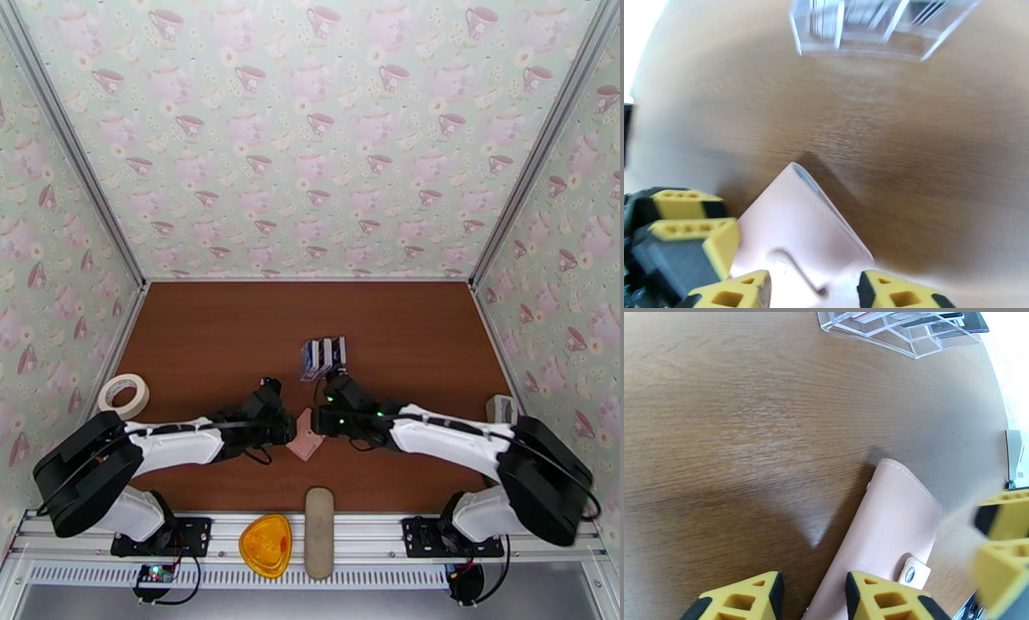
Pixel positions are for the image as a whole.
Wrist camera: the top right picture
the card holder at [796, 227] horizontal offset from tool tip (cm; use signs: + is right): -1.9
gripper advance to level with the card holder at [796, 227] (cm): 4.4
